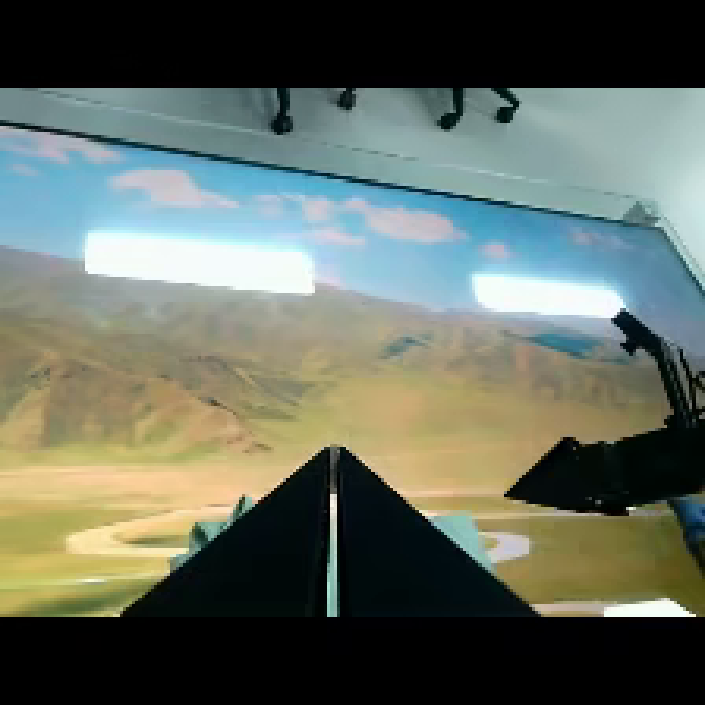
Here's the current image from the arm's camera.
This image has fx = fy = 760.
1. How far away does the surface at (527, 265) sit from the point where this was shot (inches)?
approximately 43.3 in
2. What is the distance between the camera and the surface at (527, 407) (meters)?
approximately 0.920 m
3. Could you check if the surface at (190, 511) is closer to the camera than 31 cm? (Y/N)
N
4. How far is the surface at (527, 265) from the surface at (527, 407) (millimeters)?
approximately 271 mm
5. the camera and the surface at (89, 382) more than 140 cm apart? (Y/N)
N
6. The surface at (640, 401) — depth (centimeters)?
approximately 100.8 cm
